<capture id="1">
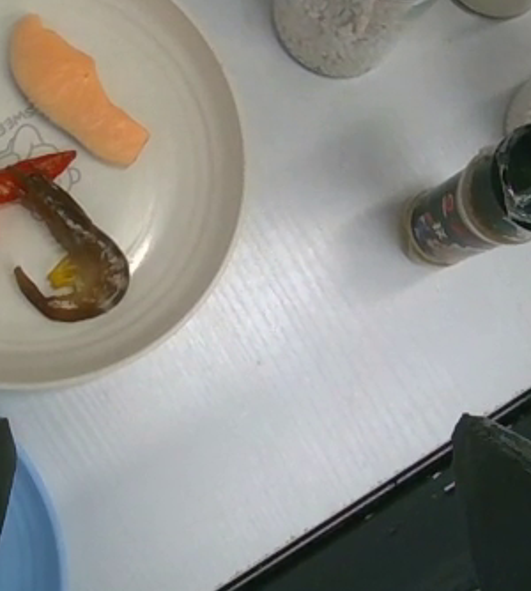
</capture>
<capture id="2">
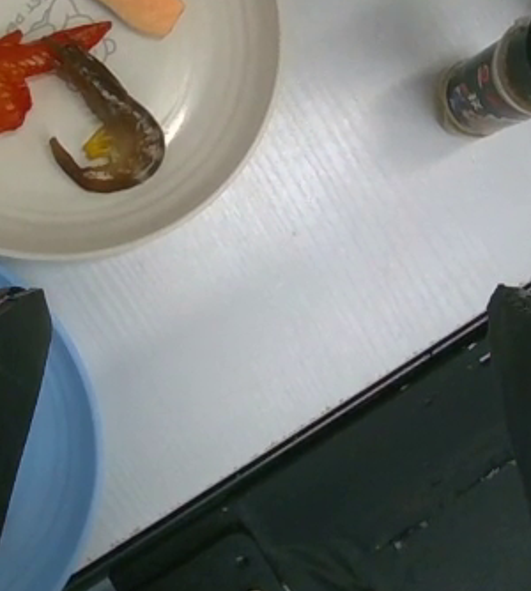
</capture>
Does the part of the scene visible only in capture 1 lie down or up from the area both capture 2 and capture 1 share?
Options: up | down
up
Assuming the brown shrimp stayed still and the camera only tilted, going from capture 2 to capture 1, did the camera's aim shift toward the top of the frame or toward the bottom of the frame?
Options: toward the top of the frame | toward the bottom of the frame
toward the top of the frame
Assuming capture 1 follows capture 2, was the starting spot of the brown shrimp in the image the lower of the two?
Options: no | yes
no
